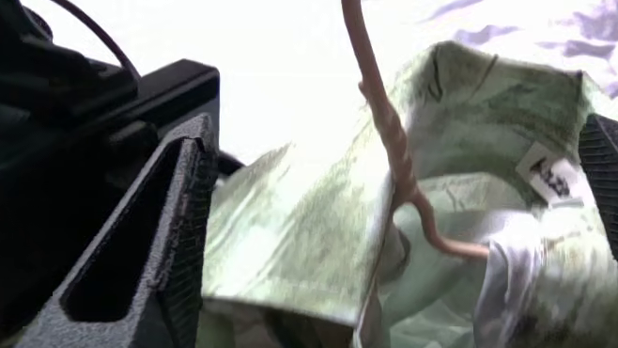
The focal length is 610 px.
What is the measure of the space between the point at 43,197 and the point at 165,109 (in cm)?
5.3

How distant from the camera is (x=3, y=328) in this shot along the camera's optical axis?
0.584 feet

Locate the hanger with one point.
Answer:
(366, 49)

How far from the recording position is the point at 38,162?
16.8 centimetres

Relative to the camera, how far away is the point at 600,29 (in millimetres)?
686

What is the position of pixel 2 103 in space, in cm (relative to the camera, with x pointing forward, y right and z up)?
(19.2, -9.4, 2.2)

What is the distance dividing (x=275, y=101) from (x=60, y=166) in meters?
0.49

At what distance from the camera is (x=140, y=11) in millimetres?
712

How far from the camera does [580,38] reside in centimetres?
68.1

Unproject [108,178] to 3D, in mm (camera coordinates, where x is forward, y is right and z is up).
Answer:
(188, -60, -1)

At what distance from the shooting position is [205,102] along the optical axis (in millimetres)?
228

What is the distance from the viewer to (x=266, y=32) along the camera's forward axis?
69.8 cm

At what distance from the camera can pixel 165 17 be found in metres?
0.71
